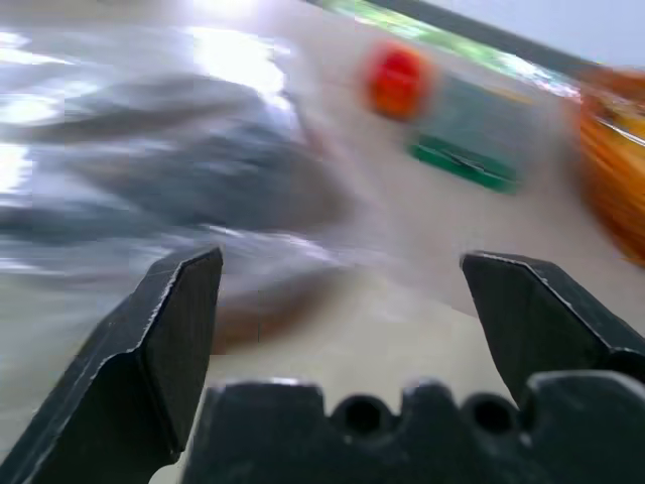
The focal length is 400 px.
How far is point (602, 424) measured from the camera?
4.9 centimetres

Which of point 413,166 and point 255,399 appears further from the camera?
point 413,166

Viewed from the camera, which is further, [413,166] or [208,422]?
[413,166]

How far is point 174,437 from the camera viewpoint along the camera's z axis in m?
0.07

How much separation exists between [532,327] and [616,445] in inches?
1.14

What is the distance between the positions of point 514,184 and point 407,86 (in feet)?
0.41

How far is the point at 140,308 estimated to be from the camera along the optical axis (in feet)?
0.21

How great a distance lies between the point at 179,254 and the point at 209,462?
0.05 meters

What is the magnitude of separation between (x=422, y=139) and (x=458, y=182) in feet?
0.15

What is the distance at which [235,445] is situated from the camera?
0.05 meters

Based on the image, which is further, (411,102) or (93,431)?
(411,102)

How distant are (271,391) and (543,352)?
5.0 cm

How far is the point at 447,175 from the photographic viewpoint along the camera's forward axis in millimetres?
327

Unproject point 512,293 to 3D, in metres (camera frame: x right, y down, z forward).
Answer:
(0.039, 0.011, 0.080)

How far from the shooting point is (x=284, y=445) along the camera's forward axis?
0.05 metres

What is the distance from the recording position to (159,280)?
72 mm

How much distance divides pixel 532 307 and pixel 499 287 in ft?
0.04

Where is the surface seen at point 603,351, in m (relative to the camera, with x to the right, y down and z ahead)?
(0.043, 0.016, 0.060)

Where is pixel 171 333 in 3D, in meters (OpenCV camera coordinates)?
(-0.025, 0.015, 0.067)

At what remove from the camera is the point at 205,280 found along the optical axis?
88 mm

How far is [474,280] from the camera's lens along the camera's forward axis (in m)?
0.10
